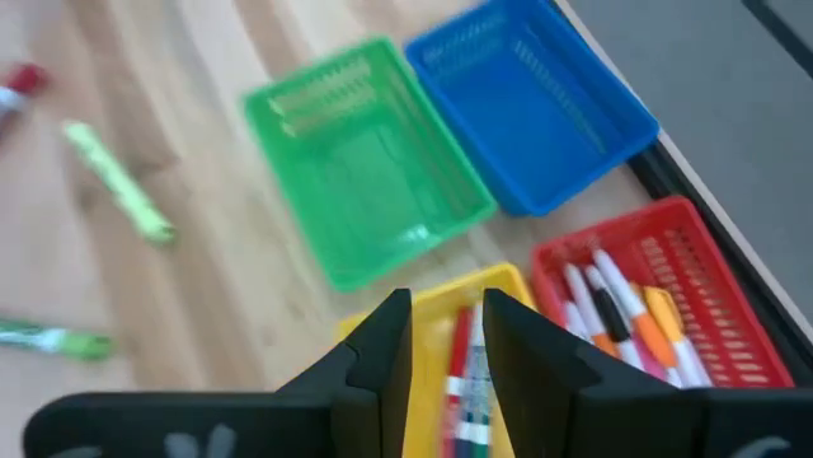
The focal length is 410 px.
| the red marker seen at <27, 80> gripper-relative location | left by 31.9cm; up by 5.4cm; forward by 25.6cm |
| the yellow bin seen at <438, 303> offset above or below gripper aim (wrist camera) | down by 7.8cm |
| gripper advance to level with the yellow bin seen at <438, 303> | 13.3cm |
